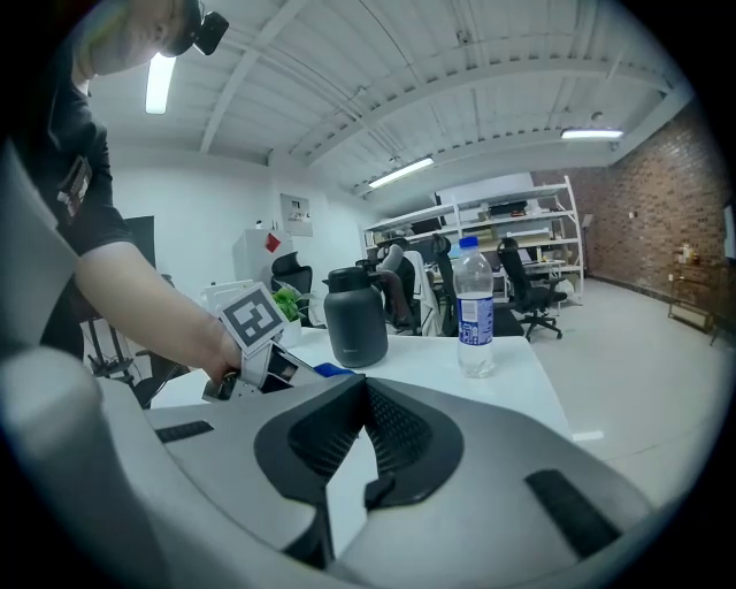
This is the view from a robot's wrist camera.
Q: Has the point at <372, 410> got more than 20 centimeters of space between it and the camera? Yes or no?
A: no
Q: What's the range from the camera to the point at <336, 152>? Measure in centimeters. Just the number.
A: 224.3
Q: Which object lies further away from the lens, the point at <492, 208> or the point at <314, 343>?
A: point at <492, 208>
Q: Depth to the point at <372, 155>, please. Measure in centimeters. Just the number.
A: 247.0
